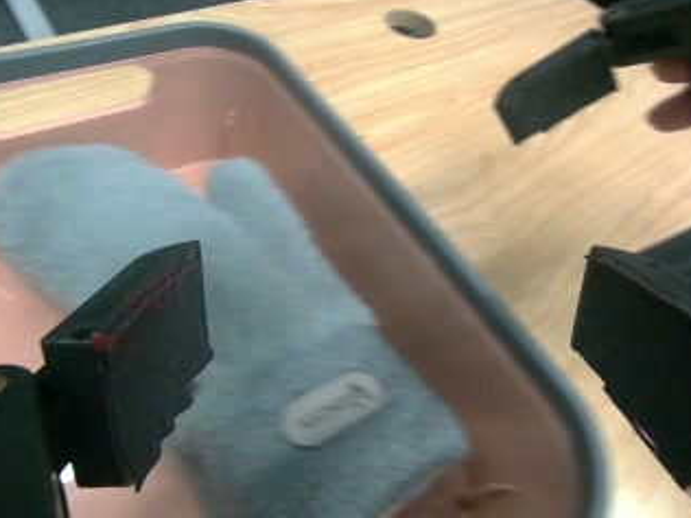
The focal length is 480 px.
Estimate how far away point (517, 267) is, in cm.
29.9
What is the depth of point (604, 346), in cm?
9.0
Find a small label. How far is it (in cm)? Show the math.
Pixel: (333, 407)
Endpoints: (285, 433), (379, 386)
Apparent span = √((379 - 285)² + (433 - 386)²) = 105 px
Physical span ≈ 3.7 cm
Depth = focal length × physical span / apparent span = 480 × 3.7 / 105 = 16.9 cm
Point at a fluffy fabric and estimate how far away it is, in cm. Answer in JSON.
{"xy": [82, 206], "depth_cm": 18.5}
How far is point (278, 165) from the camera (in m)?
0.263
